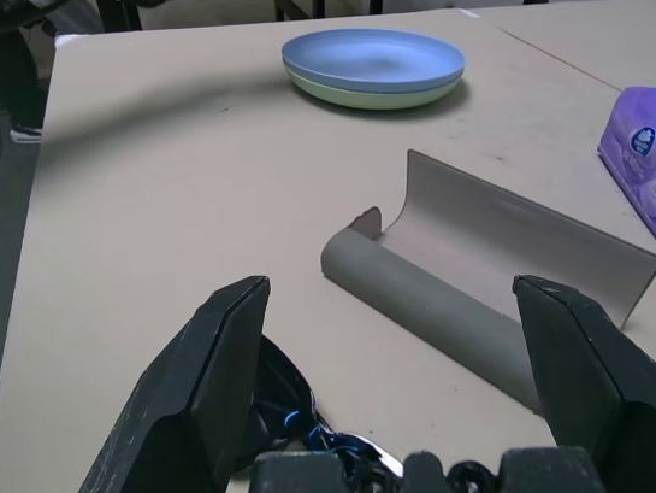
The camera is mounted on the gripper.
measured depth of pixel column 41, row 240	29.1 cm
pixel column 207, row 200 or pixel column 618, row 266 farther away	pixel column 207, row 200
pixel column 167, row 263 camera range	28.1 cm
